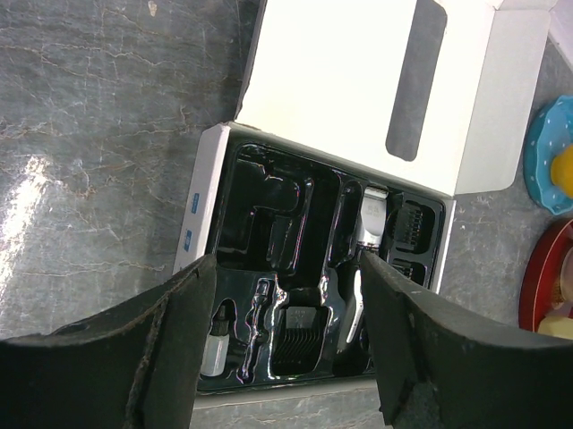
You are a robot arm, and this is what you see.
Q1. Please report the distance between the lens and the black-and-silver clipper at (369, 237). Give it in centimetres. Reply in plain English.
A1. The distance from the camera to the black-and-silver clipper at (369, 237) comes out to 33.8 cm.

Q2. I'd like the distance from the camera to the spot at (156, 259). Give it in centimetres. Reply in plain English.
A2. The camera sees the spot at (156, 259) at a depth of 28.6 cm.

Q3. Distance of the black-and-silver clipper at (369, 237) relative to the spot at (235, 220) (centimetres)? Reply in plain English.
A3. Taking depth into account, the spot at (235, 220) and the black-and-silver clipper at (369, 237) are 13.1 cm apart.

Q4. Please tell me the depth of the spot at (113, 300) as seen from the camera. Give it in centimetres. Reply in plain English.
A4. Measured from the camera, the spot at (113, 300) is 27.3 cm away.

Q5. Of the two, the spot at (363, 222) and the spot at (235, 220), which is closest to the camera? Reply in plain English.
A5. Of the spot at (363, 222) and the spot at (235, 220), nearest the camera position is the spot at (235, 220).

Q6. Depth of the spot at (447, 326) from the viewer (centimetres)? Reply in plain English.
A6. The camera is separated from the spot at (447, 326) by 7.1 cm.

